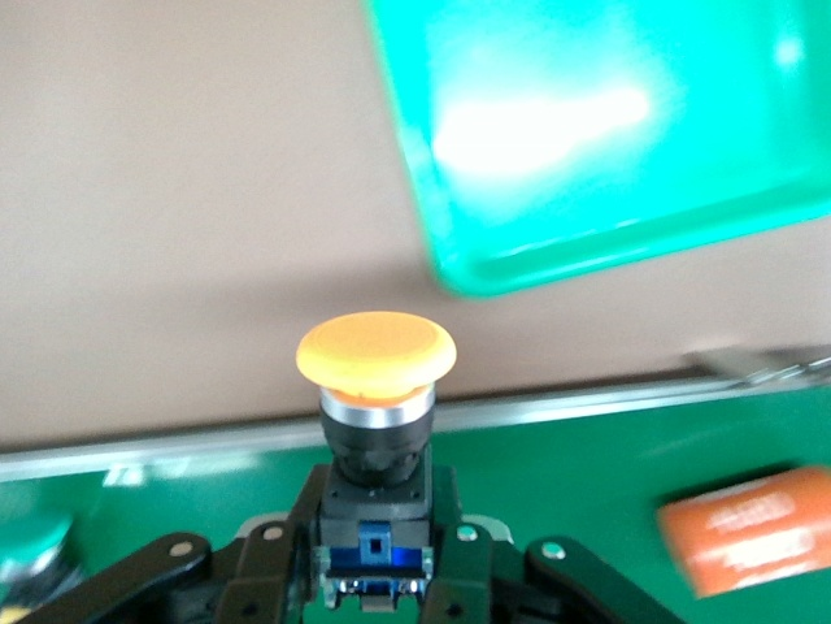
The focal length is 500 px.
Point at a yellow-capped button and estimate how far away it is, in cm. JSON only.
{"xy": [377, 356], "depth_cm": 11.9}
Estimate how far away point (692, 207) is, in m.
0.311
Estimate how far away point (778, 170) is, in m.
0.303
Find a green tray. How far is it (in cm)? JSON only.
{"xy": [581, 137], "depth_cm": 30.7}
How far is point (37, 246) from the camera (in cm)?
34.1
